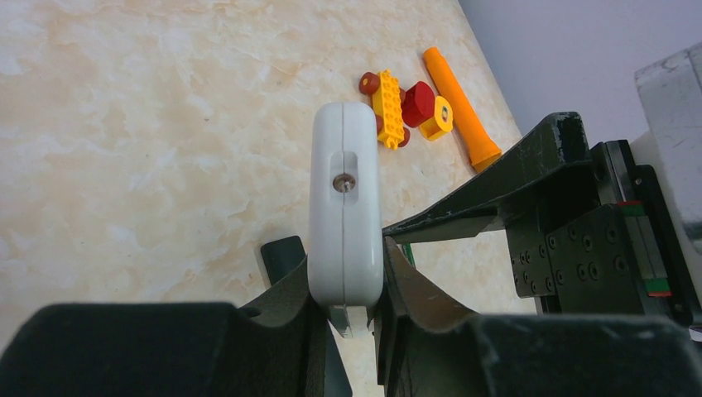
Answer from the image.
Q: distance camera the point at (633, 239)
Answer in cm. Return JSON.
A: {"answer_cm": 10.9}
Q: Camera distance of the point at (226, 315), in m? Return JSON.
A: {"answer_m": 0.035}
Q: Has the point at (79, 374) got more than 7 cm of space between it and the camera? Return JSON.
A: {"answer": false}
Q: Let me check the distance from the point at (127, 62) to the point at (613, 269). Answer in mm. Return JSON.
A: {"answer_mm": 358}
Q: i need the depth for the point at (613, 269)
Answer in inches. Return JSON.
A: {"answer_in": 4.5}
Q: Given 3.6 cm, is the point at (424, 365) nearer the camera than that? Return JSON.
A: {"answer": false}
